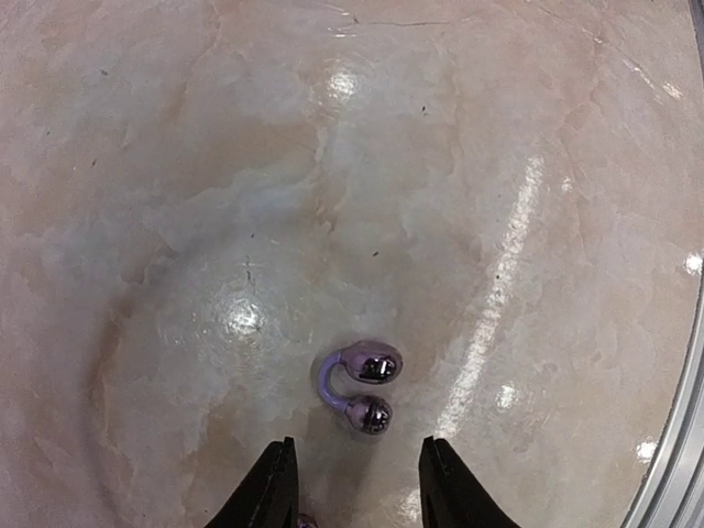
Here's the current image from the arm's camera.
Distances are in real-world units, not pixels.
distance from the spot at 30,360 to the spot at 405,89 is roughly 0.19 metres
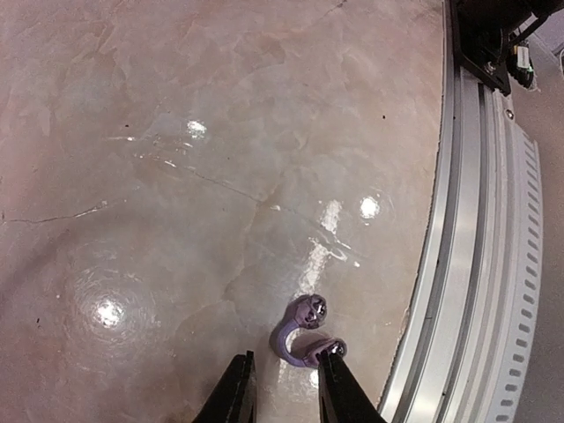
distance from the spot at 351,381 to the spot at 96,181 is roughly 0.13 metres
